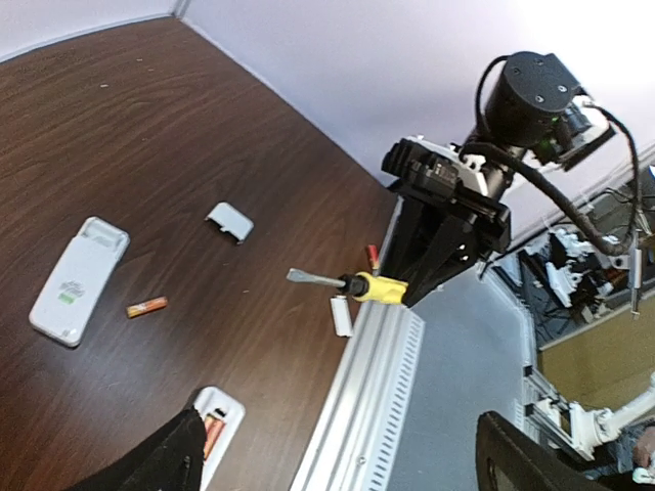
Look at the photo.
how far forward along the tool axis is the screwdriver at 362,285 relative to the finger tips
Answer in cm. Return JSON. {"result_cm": 13.2}
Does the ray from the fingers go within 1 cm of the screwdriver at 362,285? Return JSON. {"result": false}
